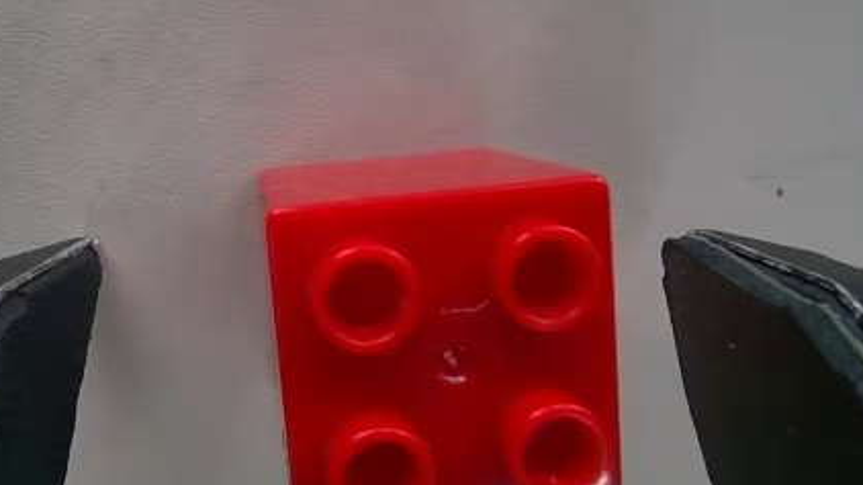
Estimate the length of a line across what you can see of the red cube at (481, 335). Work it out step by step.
True span ≈ 3.6 cm
Opposite edges: (278, 356), (614, 322)
Span in the image = √((614 - 278)² + (356 - 322)²) = 338 px
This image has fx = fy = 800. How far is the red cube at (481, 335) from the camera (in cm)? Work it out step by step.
Depth = focal length × true span / span in the image = 800 × 3.6 / 338 = 8.5 cm
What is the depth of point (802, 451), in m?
0.071
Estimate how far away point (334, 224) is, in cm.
8.1
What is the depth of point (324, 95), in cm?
10.4
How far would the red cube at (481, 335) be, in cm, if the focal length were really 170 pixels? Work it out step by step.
Depth = focal length × true span / span in the image = 170 × 3.6 / 338 = 1.8 cm
